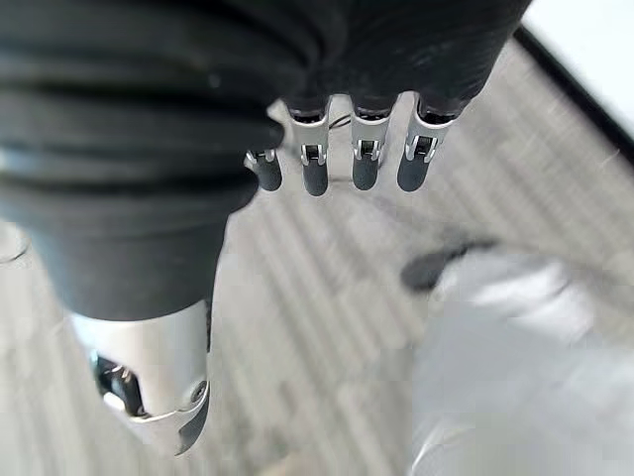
Is the point at (237, 182) out past 10 centimeters from the camera?
Nope
What's the distance to the point at (400, 245) from the camera position? I need it in cm.
Looking through the camera, the point at (400, 245) is about 60.4 centimeters away.
Estimate the true distance between the point at (486, 105) and the point at (341, 442). I need it in cm.
The direct distance between the point at (486, 105) and the point at (341, 442) works out to 69.6 centimeters.
Estimate how far from the lens the point at (386, 264) is. I need it in cm.
The distance from the camera to the point at (386, 264) is 60.4 centimeters.
